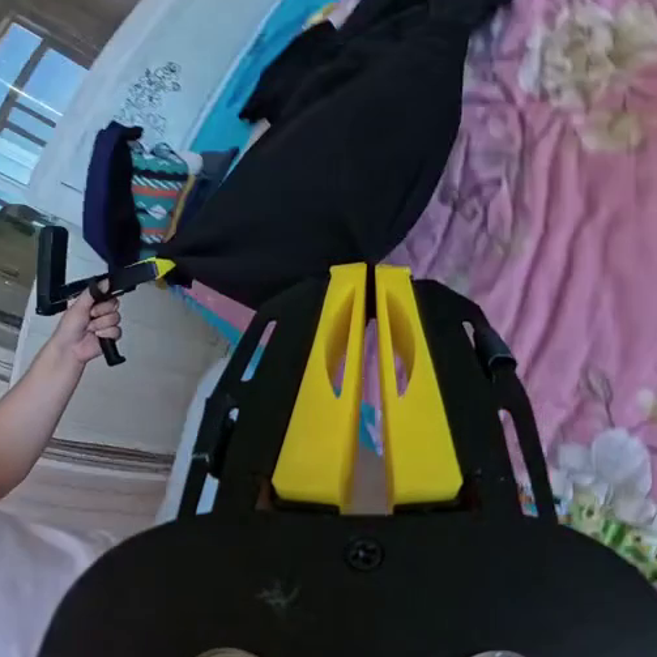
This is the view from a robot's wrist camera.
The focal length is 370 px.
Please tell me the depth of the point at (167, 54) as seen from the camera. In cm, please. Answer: 118.2 centimeters
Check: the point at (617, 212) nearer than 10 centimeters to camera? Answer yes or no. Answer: no
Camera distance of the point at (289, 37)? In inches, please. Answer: 43.2 inches
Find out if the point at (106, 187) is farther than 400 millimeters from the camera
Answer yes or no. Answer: yes
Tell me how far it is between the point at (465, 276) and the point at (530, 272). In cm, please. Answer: 7.2 centimeters
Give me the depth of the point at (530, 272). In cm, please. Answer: 30.7 centimeters
